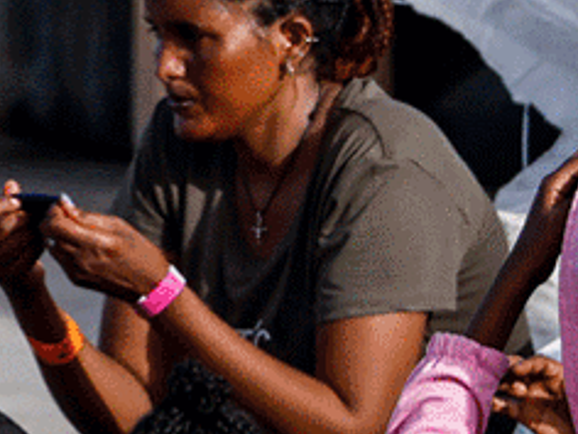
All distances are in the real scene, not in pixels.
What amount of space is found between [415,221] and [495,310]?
85 cm

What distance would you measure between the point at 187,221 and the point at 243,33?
0.37 meters

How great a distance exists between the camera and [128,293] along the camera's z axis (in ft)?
18.2

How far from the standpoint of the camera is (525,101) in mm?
8080

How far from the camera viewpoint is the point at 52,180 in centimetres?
1353

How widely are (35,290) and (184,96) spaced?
277mm

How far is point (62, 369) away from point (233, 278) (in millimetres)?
236

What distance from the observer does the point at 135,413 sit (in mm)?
5989

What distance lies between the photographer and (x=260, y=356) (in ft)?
18.2

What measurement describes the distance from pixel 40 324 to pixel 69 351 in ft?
0.23

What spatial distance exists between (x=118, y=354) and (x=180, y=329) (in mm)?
599

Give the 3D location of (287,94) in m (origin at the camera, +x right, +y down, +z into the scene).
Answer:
(0.00, -0.14, 5.91)

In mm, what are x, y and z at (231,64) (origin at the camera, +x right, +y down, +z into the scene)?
(-64, -169, 5774)

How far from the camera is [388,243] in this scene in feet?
18.4

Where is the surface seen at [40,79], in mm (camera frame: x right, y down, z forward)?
(-687, -379, 14309)

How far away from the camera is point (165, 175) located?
20.2ft

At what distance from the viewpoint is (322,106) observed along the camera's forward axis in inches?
235

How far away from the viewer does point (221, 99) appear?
5797 millimetres
